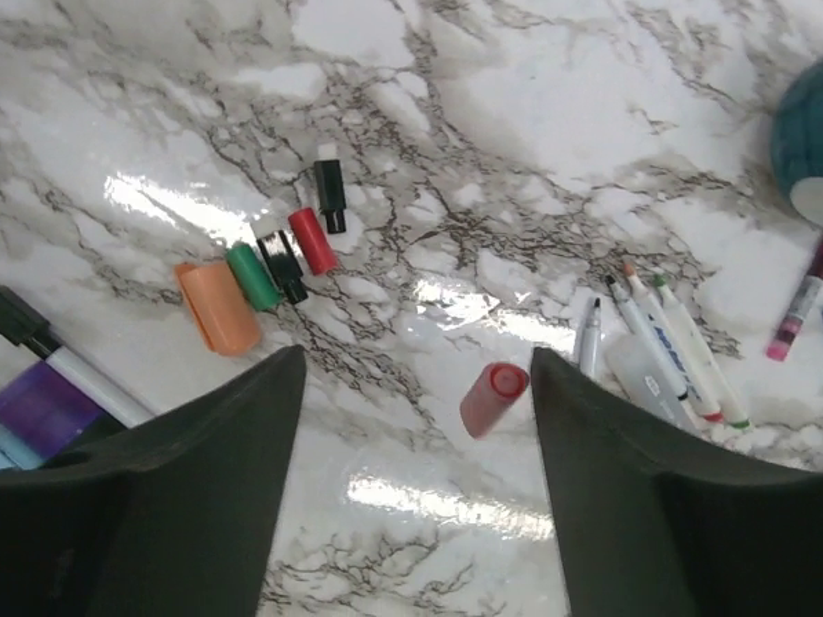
(1) To center the gripper on the red pen located at (778, 349), go left or right? Answer in JSON.
Solution: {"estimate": "right"}
(2) Tool tip moves 20 centimeters along its heading. Still short of the red pen located at (778, 349) afterwards? Answer in JSON.
Solution: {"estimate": false}
